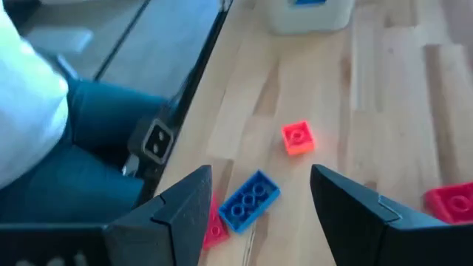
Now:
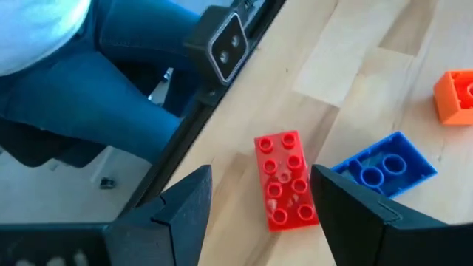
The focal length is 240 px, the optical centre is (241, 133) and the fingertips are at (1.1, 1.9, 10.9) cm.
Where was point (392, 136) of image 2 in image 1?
[257, 172]
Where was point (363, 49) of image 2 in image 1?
[244, 117]
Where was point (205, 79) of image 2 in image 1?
[149, 162]
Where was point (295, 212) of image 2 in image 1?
[210, 231]
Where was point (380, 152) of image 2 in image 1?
[252, 183]
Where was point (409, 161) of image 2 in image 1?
[266, 185]
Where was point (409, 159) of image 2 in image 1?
[266, 184]
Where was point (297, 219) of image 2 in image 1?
[211, 235]
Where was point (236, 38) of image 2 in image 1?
[161, 134]
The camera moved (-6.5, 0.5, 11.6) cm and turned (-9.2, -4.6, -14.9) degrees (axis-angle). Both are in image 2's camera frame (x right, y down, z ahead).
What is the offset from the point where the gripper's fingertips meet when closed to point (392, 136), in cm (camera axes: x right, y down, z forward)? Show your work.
Same point in image 1: (257, 172)
Lens distortion: small
With the camera's turn undone = (257, 172) rotated by (9.2, 4.6, 14.9) degrees = (270, 139)
Shift in x = 270 - 392 = -122 px
Pixels from centre = 270 - 241 = 29 px
Depth = (focal length * move right - pixels from centre * move ahead) / shift = (240 * (-6.5) - 29 * 11.6) / (-122) = (-1560 - 336.4) / (-122) = -1896.4 / (-122) = 15.5 cm
Right of the camera = (x - centre x) * depth / focal length = (392 - 241) * 15.5 / 240 = 9.8 cm
Down from the camera = (y - centre y) * depth / focal length = (136 - 133) * 15.5 / 240 = 0.2 cm
Offset = (right, down, depth) - fingertips = (9.8, 0.2, 15.5) - (1.1, 1.9, 10.9) = (8.7, -1.7, 4.6) cm
Between the fingers? no
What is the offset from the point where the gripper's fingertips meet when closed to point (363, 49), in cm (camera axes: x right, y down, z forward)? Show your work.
Same point in image 1: (244, 117)
Lens distortion: small
With the camera's turn undone = (244, 117) rotated by (9.2, 4.6, 14.9) degrees = (273, 82)
Shift in x = 273 - 363 = -90 px
Pixels from centre = 273 - 241 = 32 px
Depth = (focal length * move right - pixels from centre * move ahead) / shift = (240 * (-6.5) - 32 * 11.6) / (-90) = (-1560 - 371.2) / (-90) = -1931.2 / (-90) = 21.5 cm
Right of the camera: about 11.1 cm
Down from the camera: about -7.6 cm
Offset = (right, down, depth) - fingertips = (11.1, -7.6, 21.5) - (1.1, 1.9, 10.9) = (10.0, -9.5, 10.6) cm
Between the fingers? no
